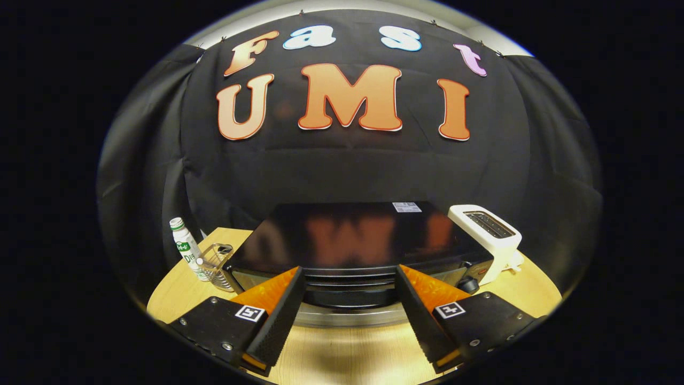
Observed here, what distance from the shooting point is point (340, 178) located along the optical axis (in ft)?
1.972

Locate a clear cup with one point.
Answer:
(216, 264)

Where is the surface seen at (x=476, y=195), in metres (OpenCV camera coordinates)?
(0.579, -0.018, 0.625)

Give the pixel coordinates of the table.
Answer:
(342, 355)

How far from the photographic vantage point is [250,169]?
0.595 metres

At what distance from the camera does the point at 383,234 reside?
0.690 feet

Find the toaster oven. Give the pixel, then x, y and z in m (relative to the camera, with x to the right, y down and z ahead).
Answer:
[353,243], at (0.008, 0.057, 0.194)

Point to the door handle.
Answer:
[347, 296]

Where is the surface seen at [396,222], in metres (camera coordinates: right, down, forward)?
(0.071, 0.038, 0.241)

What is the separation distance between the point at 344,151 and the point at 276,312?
556 mm

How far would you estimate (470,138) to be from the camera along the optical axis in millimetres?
536

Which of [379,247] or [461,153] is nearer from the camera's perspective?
[379,247]

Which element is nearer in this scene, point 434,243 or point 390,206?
point 434,243

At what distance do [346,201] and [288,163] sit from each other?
0.261 metres

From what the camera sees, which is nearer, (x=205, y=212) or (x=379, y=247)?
(x=379, y=247)

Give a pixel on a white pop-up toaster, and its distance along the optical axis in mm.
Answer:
(488,238), 244 mm

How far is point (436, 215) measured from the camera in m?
0.262

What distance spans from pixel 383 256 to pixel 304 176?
498 mm

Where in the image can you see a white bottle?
[185, 247]

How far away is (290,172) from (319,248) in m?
0.478

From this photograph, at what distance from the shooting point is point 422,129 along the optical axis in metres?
0.533

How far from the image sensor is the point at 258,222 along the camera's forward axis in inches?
27.18

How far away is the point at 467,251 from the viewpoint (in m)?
0.161
